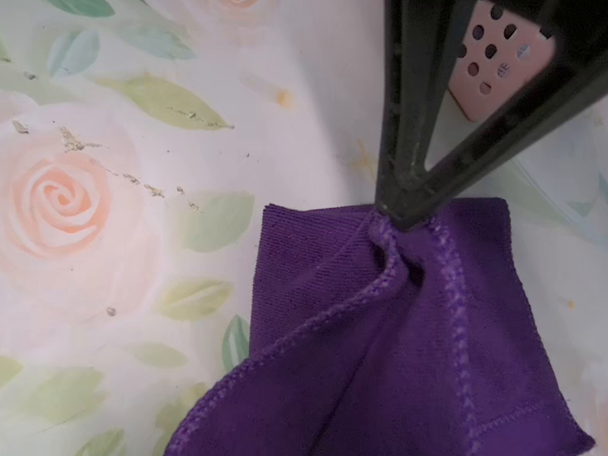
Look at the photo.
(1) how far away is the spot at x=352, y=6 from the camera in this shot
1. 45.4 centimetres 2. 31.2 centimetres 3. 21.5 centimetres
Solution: 2
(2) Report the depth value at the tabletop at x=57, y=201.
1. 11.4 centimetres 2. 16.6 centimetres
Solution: 2
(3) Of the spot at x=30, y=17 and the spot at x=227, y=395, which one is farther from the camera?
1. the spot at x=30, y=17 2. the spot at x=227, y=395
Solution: 1
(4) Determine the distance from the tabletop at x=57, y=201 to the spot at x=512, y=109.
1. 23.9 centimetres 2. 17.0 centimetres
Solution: 2
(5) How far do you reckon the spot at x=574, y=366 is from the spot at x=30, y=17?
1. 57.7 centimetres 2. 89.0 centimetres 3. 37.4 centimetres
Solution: 3
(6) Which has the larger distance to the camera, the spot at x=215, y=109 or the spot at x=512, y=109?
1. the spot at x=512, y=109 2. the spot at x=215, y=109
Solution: 2
